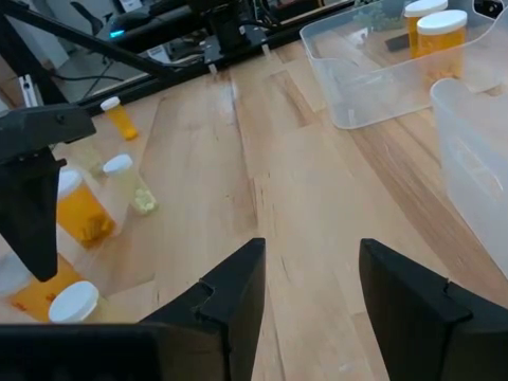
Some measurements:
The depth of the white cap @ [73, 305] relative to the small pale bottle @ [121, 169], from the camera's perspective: closer.
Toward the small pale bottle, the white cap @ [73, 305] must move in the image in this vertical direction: up.
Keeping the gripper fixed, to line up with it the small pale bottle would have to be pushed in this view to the right.
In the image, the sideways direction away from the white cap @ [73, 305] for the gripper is right.
